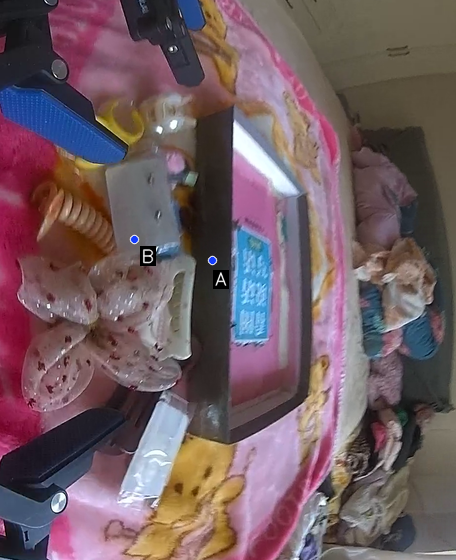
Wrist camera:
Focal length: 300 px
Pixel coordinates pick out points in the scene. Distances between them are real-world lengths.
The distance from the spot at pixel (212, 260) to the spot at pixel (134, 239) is 2.9 inches.
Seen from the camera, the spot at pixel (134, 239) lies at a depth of 7.0 inches.
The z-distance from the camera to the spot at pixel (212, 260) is 9.3 inches.
